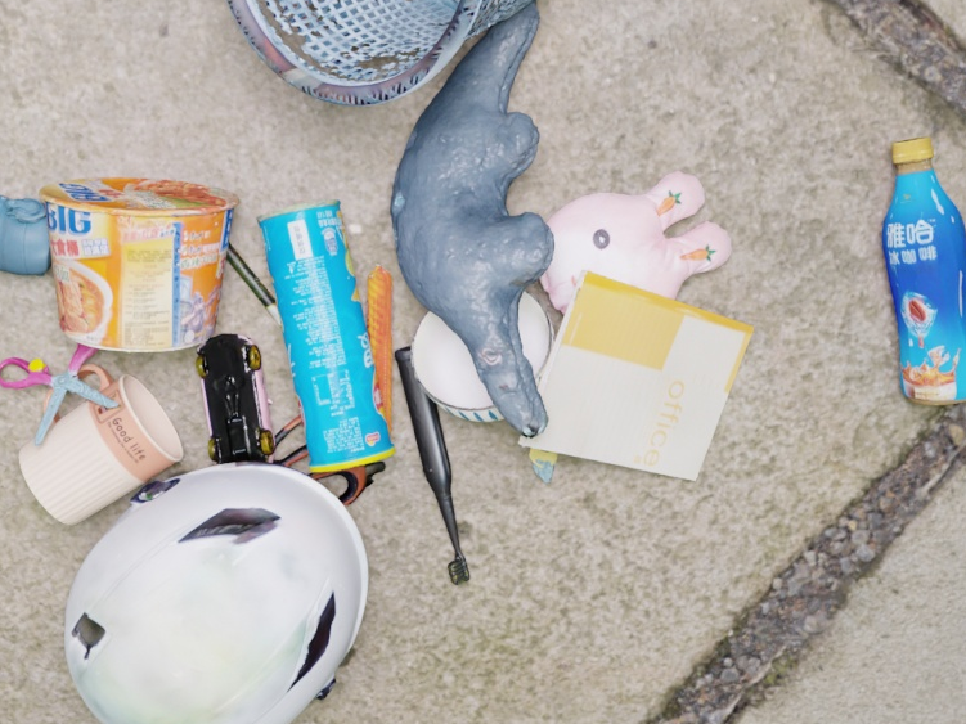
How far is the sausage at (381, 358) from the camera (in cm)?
98.8
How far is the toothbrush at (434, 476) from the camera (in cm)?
100.8
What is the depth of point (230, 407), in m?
0.97
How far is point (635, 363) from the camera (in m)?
0.96
